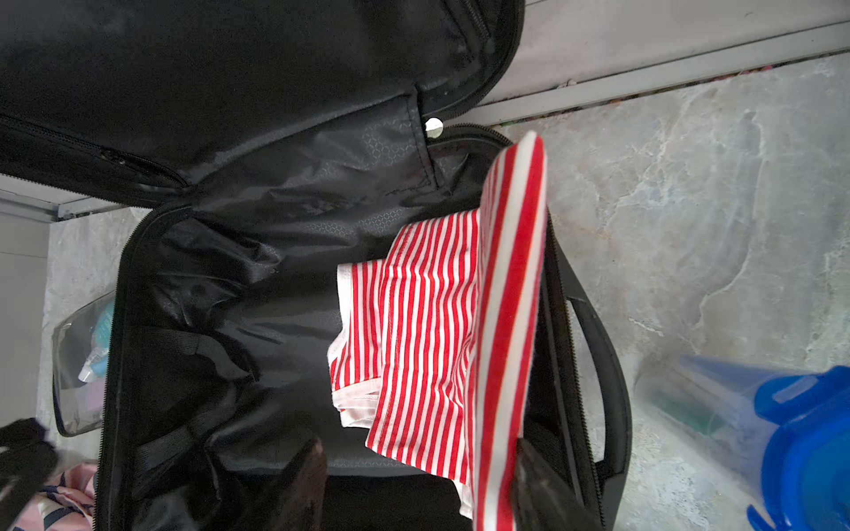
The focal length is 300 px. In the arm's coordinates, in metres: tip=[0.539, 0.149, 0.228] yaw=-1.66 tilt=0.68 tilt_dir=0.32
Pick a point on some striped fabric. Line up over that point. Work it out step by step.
Striped fabric: pixel (429, 355)
Going straight down, the gripper lands at: (471, 372)
Offset right in the image: about -0.025 m
Offset up in the image: about 0.019 m
Image right, in the arm's axes = (cos(yaw), sin(yaw)) = (cos(-1.66), sin(-1.66)) = (-0.089, -0.996)
Image up, in the arm's axes = (-sin(yaw), cos(yaw)) = (0.996, -0.089)
Move = offset right * image right + offset up * image up = -0.025 * (-0.089, -0.996) + 0.019 * (0.996, -0.089) = (0.021, 0.023) m
Target = tip + move = (0.539, 0.149) + (0.021, 0.023) = (0.560, 0.172) m
Distance to move = sqrt(0.021^2 + 0.023^2) = 0.031 m
Lined up before the move (within 0.02 m)? 0.031 >= 0.02, so no
